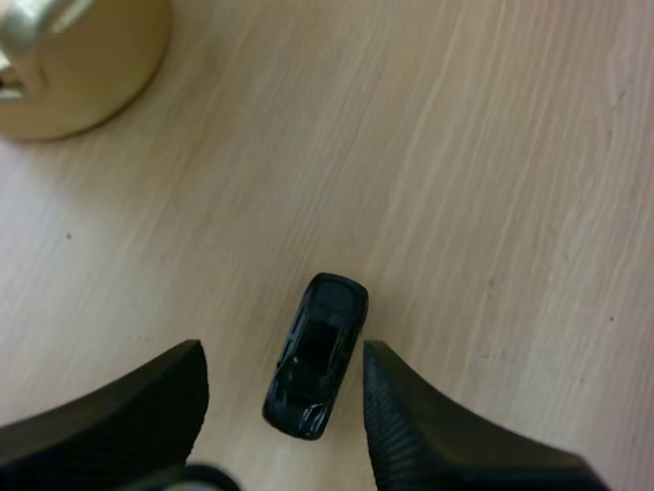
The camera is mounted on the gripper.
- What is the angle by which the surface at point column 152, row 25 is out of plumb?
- Approx. 13°.
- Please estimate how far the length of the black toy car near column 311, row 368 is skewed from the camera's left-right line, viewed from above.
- Approx. 69°.
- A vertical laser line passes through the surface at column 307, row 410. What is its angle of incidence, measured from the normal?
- Approx. 8°.
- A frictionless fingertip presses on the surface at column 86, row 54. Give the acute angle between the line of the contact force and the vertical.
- Approx. 73°.
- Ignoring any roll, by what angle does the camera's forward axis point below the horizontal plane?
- Approx. 77°.
